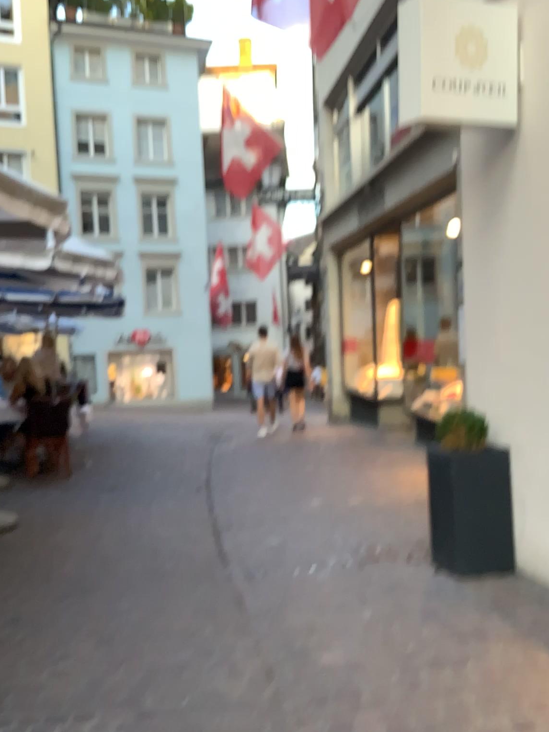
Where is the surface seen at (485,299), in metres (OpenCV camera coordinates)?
(1.24, -0.39, 4.53)

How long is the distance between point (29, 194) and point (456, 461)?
2619 millimetres

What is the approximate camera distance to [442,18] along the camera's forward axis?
3.81 meters

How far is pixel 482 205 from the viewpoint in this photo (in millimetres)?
4513

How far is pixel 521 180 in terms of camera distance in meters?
4.04

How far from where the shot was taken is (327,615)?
375 cm

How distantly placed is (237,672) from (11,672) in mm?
934

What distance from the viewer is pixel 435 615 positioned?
3.65 meters

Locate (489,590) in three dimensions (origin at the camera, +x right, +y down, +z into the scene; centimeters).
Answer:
(111, 115, 396)

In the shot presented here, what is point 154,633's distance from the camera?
11.8 feet

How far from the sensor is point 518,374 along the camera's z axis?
4.22 metres

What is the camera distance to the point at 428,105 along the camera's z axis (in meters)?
3.85

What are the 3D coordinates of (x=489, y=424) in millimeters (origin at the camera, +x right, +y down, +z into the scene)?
(1294, 355, 4640)

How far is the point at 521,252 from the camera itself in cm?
410
